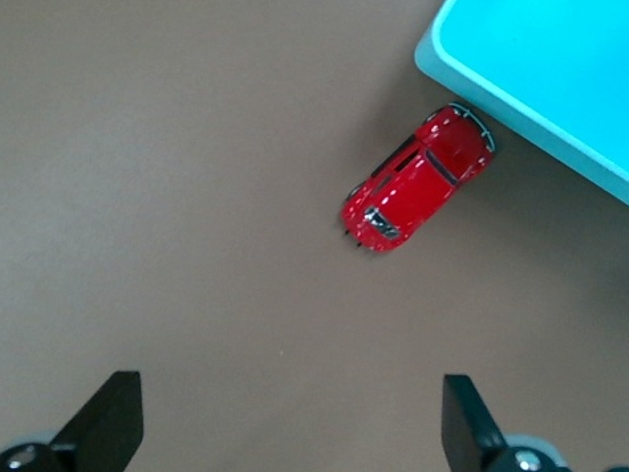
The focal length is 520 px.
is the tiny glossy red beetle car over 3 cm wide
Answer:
yes
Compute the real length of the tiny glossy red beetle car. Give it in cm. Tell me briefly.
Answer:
around 11.1 cm
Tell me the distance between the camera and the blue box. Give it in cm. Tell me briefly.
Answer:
Roughly 33.5 cm.
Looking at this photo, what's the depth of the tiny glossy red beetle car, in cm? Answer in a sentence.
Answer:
Its depth is about 31.9 cm.
